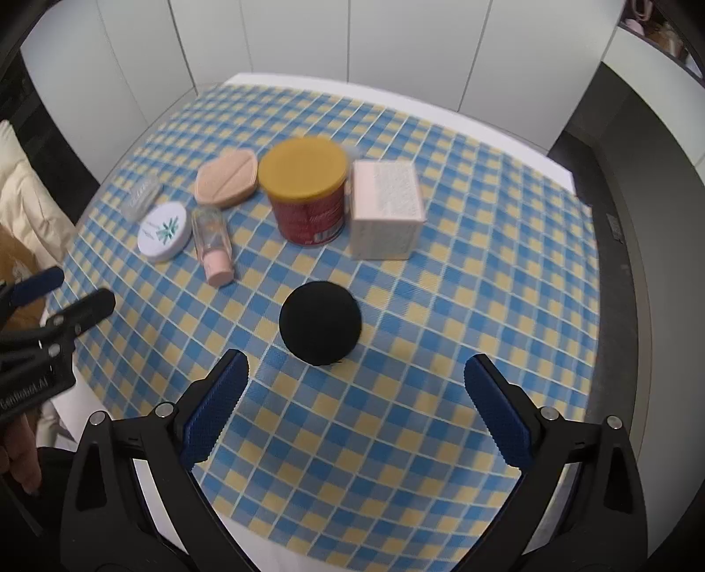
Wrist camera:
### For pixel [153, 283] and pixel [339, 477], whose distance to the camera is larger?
pixel [153, 283]

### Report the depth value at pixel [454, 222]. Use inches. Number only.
8.4

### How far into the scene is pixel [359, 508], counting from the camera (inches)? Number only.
5.0

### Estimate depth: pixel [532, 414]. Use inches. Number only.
2.5

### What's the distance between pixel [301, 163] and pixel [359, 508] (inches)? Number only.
8.8

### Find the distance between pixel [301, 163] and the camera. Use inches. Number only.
6.1

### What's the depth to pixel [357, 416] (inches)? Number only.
6.1

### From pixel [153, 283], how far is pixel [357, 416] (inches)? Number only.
7.6

